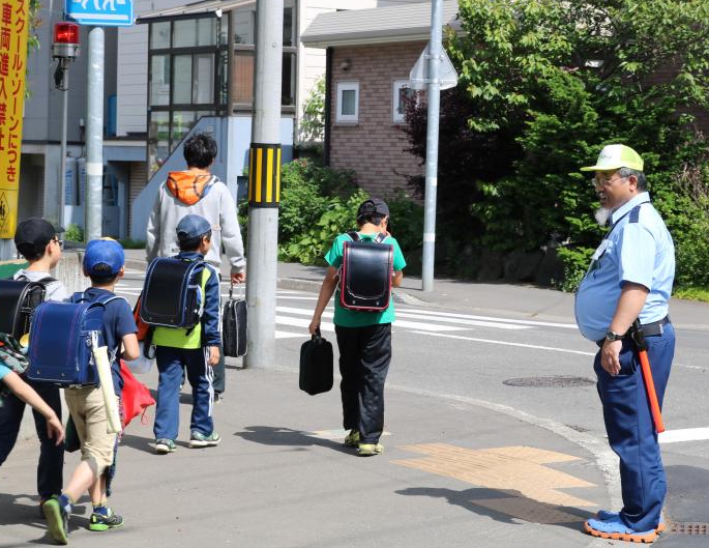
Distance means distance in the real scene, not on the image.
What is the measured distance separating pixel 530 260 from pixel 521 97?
2984mm

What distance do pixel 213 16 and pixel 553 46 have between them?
12337 millimetres

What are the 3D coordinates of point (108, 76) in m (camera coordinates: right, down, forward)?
(-8.22, -6.60, 41.74)

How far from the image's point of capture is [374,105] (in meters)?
28.2

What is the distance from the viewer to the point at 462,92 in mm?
22402

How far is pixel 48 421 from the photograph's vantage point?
554cm

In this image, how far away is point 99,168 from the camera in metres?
9.72

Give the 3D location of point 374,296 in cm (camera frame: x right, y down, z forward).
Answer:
(12, 14, 762)

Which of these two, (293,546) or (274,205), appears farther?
(274,205)

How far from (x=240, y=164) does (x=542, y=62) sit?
445 inches

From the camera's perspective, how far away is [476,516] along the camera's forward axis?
6295 millimetres

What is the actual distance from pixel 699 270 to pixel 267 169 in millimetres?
11586

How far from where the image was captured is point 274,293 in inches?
425

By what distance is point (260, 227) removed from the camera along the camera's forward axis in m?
10.6

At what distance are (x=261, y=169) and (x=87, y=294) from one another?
4.75 meters

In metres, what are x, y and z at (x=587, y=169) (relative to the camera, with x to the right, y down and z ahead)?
(1.20, -0.54, 6.44)

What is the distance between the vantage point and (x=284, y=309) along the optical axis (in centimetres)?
1750

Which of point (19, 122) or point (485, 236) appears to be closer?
point (19, 122)

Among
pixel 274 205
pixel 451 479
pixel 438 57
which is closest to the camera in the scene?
pixel 451 479

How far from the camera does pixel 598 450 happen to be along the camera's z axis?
8182mm

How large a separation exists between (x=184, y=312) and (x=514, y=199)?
15.9 m

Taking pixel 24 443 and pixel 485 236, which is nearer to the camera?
pixel 24 443

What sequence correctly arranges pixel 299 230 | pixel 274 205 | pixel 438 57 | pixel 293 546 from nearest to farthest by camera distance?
pixel 293 546 → pixel 274 205 → pixel 438 57 → pixel 299 230
